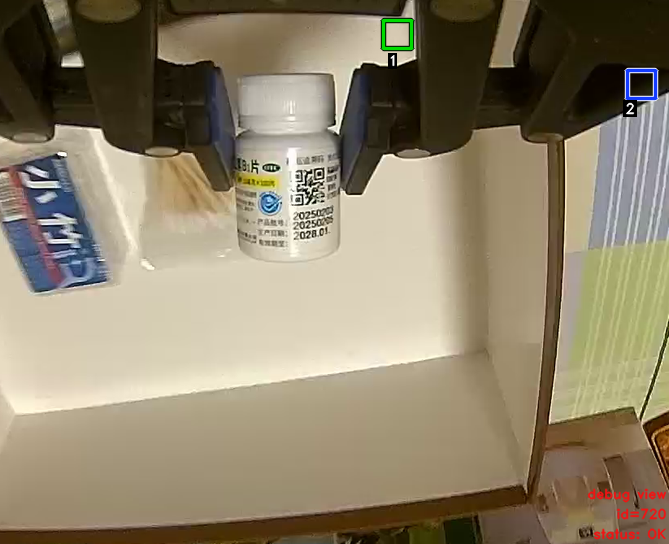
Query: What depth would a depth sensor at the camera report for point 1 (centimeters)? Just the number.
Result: 26.5
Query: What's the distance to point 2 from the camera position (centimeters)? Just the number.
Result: 8.1
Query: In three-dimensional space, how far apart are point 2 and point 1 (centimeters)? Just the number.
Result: 20.2
